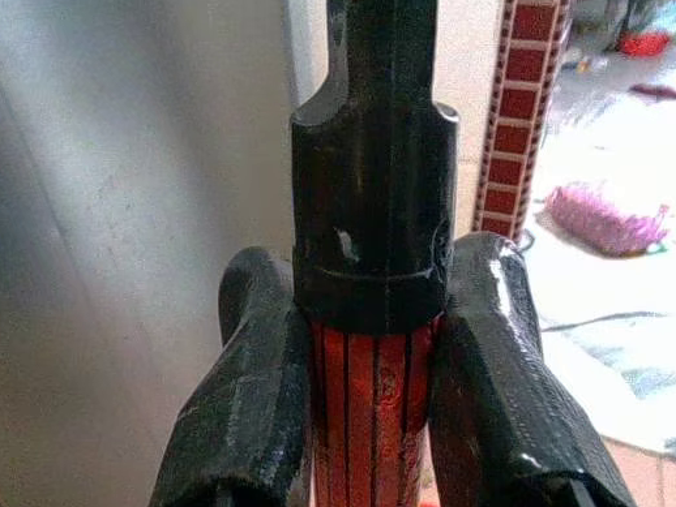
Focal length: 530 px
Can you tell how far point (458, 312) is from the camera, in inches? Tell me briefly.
Point (458, 312) appears at a camera distance of 3.1 in.

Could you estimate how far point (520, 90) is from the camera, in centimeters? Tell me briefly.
Point (520, 90) sits 69.3 cm from the camera.

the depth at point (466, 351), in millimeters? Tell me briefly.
The estimated depth of point (466, 351) from the camera is 70 mm.

